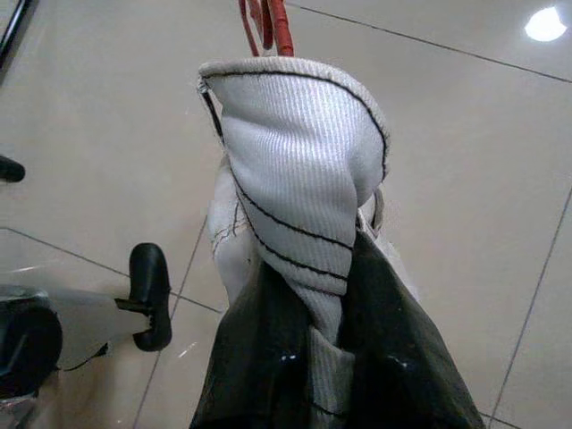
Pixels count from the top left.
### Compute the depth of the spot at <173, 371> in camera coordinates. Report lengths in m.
Maybe 0.655 m.

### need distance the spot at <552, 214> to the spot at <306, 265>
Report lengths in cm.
About 71.1 cm apart.

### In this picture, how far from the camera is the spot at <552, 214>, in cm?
The camera is 61.0 cm from the spot at <552, 214>.

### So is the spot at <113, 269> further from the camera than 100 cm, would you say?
No

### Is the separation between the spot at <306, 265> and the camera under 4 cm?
No

